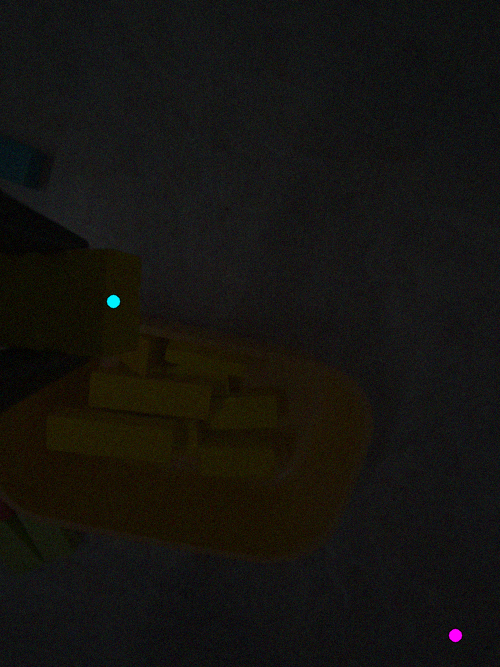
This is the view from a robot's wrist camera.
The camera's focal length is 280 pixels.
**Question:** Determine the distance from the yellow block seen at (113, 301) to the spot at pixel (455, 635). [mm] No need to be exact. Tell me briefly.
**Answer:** Estimated: 492 mm.

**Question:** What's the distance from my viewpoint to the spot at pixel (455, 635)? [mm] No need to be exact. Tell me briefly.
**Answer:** 348 mm.

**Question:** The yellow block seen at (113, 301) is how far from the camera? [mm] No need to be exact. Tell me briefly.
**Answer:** I'd say 73 mm.

